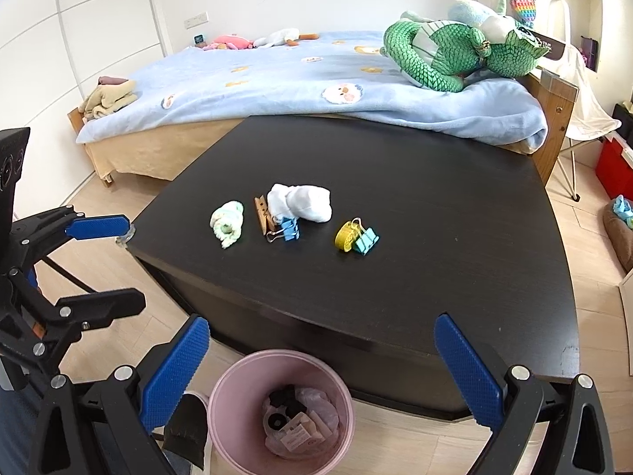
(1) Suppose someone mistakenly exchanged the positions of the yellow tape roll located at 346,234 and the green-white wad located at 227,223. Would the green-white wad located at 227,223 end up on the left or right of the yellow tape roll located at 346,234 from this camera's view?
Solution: right
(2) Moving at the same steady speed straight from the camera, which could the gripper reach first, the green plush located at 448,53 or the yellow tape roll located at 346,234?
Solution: the yellow tape roll
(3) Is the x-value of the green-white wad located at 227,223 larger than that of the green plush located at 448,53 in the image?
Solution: no
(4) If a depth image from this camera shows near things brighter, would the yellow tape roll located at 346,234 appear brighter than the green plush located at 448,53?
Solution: yes
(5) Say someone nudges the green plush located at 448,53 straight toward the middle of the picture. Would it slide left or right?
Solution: left
